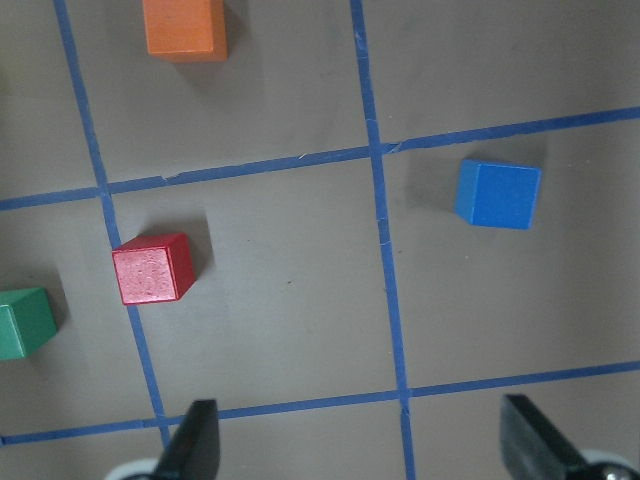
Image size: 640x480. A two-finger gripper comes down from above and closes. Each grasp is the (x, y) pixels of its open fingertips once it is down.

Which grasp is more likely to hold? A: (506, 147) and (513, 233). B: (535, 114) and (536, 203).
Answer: A

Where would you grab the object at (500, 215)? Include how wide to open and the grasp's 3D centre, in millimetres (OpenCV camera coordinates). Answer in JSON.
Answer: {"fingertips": [[485, 148], [497, 233]], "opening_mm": 74, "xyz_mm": [143, -41, 393]}

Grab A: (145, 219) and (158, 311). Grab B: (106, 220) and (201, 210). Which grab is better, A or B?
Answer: A

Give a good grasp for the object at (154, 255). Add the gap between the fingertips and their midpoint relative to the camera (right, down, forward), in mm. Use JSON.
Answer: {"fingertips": [[112, 268], [206, 265]], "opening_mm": 84, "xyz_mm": [-145, 24, 414]}

